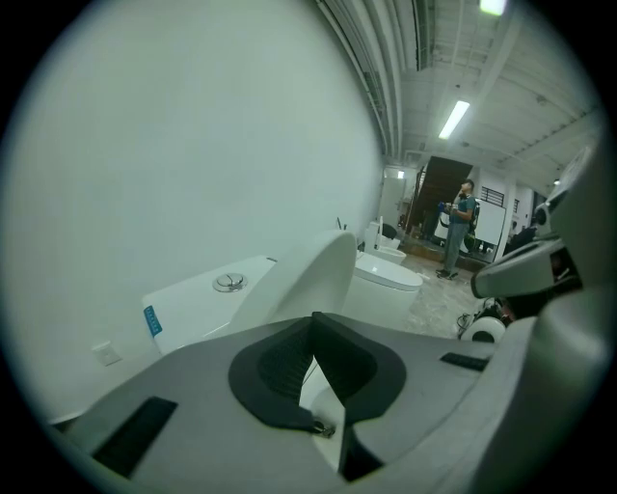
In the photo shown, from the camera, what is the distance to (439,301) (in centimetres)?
137.3

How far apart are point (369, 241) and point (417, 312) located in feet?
3.223

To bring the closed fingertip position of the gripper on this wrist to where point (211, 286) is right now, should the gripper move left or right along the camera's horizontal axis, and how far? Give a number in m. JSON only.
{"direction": "left", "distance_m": 0.191}

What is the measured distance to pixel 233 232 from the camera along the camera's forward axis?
22.15 inches

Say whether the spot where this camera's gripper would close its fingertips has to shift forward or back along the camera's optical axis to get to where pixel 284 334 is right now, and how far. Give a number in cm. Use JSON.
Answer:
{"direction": "back", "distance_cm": 3.3}

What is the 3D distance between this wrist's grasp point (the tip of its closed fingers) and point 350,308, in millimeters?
1010

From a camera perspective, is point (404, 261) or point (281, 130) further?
point (404, 261)

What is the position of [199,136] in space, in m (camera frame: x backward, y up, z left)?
(-0.330, 0.350, 0.354)

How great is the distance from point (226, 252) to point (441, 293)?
2.433 metres

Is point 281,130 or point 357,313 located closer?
point 281,130

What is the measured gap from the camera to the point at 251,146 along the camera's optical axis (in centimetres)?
50.5

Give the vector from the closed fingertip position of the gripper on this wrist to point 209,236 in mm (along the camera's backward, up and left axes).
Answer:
(-365, 88, 379)

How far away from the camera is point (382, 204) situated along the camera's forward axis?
15.323ft

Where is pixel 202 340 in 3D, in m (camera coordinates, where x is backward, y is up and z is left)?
(-0.139, -0.117, 0.134)

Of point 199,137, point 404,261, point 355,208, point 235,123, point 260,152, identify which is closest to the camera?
point 199,137

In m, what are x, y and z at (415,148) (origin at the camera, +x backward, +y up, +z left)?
(-2.726, 2.433, -2.614)

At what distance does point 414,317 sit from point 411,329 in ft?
0.620

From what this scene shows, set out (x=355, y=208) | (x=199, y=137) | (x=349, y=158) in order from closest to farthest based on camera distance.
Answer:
(x=199, y=137) < (x=349, y=158) < (x=355, y=208)

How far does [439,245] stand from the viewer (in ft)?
11.315

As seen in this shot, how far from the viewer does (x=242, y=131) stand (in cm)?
44.8

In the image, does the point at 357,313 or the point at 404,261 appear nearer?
the point at 357,313

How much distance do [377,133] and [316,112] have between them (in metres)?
2.414

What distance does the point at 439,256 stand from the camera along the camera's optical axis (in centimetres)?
291.2

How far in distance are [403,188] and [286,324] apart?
5.641 m

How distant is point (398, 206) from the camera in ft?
14.769

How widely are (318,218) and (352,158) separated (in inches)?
37.88

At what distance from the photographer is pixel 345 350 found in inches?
2.74
